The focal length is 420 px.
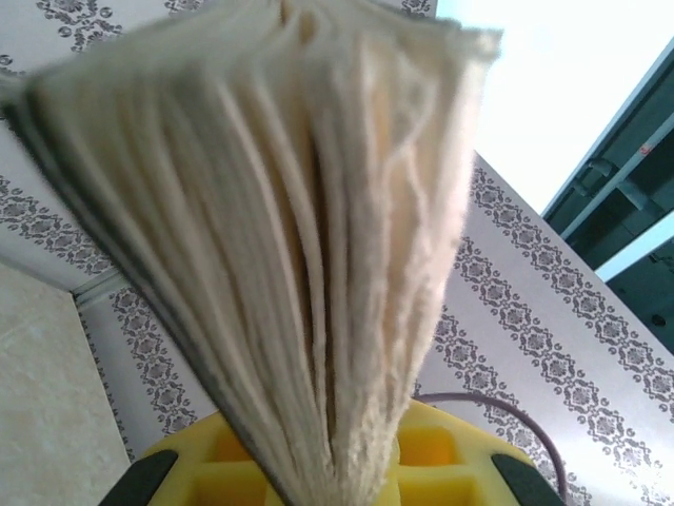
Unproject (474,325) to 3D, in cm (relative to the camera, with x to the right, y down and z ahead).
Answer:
(28.8, 13.7, 82.3)

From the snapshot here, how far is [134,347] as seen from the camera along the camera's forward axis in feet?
2.856

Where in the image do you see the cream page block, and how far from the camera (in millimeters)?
(283,212), 51 millimeters

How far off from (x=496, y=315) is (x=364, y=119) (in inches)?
33.61

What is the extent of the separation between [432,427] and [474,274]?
2.757 feet

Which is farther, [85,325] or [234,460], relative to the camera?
[85,325]

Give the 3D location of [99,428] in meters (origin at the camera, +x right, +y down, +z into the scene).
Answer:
(-0.384, 0.286, 0.682)

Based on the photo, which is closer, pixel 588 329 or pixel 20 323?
pixel 20 323

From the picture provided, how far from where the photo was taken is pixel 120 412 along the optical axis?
818mm

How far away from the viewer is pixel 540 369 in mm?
782

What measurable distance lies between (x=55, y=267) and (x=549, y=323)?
987 millimetres

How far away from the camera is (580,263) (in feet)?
2.795

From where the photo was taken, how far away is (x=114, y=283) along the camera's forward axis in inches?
36.12

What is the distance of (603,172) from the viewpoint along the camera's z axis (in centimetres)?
223.3

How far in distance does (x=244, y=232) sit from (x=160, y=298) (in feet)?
0.044

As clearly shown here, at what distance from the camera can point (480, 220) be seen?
906 millimetres

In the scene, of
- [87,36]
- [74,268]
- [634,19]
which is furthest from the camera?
[634,19]

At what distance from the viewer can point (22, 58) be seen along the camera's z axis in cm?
51.1
